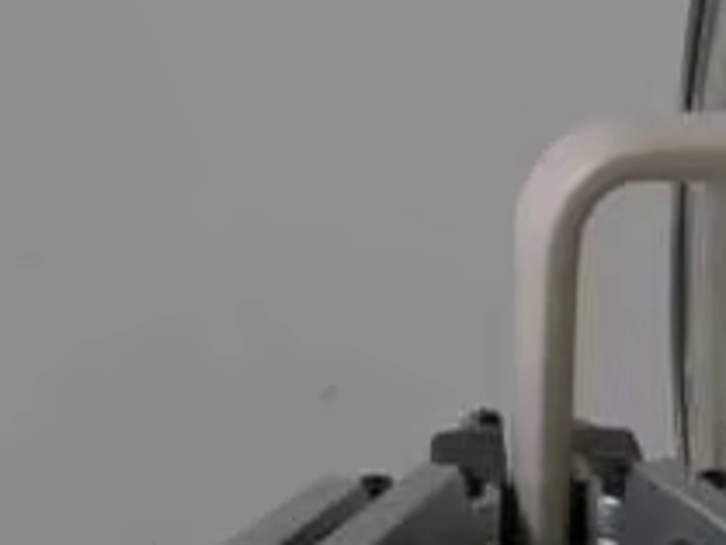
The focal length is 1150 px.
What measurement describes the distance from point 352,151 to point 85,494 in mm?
189

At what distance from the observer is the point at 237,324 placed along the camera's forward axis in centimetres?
50.0

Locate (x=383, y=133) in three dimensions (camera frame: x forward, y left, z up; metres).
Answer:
(0.482, -0.009, 0.059)

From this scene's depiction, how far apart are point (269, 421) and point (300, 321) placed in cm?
4.7

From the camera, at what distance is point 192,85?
47.7cm

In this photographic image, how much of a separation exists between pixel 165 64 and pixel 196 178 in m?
0.049

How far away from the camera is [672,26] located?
0.472m

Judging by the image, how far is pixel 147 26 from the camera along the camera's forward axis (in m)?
0.471

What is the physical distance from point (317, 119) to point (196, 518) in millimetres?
184

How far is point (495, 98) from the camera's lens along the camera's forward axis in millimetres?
479

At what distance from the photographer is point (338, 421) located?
51.1cm

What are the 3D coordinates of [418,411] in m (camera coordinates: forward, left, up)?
(0.511, -0.026, -0.060)

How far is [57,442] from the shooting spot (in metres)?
0.511

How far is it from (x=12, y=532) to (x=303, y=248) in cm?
17.8

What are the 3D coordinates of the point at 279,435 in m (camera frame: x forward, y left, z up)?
(0.512, 0.035, -0.070)

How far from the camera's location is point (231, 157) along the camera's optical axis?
0.484 metres

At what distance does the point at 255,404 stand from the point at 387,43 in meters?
0.166

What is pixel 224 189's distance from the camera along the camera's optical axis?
0.487 metres
